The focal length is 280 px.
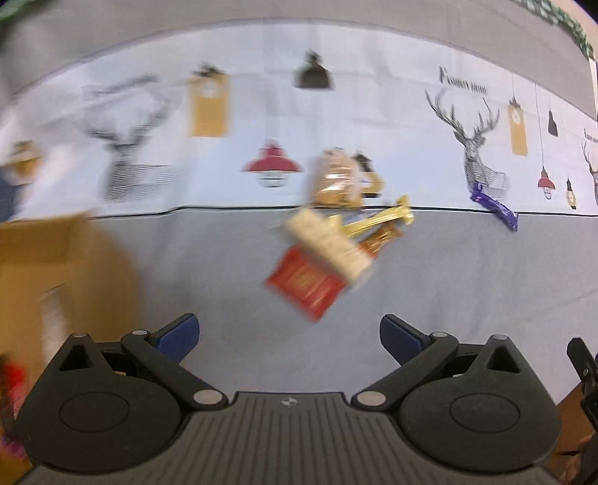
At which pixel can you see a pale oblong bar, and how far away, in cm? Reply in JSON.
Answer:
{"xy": [329, 243], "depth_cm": 32.8}

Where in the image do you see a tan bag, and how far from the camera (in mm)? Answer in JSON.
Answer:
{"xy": [336, 183], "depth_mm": 352}

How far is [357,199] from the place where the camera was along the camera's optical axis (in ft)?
1.208

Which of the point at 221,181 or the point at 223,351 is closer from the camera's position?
the point at 223,351

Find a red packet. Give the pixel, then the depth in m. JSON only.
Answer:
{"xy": [304, 283], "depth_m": 0.321}

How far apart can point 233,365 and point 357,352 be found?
140 mm

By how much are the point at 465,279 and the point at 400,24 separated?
0.430 m

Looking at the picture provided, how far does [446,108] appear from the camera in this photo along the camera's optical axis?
0.394 metres

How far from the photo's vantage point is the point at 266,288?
323 millimetres

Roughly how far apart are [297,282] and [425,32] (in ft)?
1.565

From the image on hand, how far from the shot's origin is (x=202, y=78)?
36.5 cm

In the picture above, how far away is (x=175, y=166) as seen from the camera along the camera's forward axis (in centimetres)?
37.8

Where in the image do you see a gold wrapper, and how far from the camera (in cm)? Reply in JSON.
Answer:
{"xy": [381, 220], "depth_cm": 34.6}

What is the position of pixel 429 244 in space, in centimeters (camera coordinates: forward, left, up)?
(36.7, -20.0, 0.7)

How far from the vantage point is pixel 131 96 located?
1.178ft

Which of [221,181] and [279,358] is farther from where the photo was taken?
[221,181]

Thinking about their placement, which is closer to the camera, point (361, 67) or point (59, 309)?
point (59, 309)

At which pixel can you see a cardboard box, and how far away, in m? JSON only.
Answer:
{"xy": [55, 261], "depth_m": 0.262}

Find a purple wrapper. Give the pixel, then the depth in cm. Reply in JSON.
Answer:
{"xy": [493, 206], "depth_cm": 40.2}

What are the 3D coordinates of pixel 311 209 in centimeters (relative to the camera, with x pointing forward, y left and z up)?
(34.2, -2.4, 4.9)

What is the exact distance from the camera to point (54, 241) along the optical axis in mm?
225

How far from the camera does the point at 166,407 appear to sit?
52 millimetres

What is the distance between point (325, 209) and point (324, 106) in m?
0.173
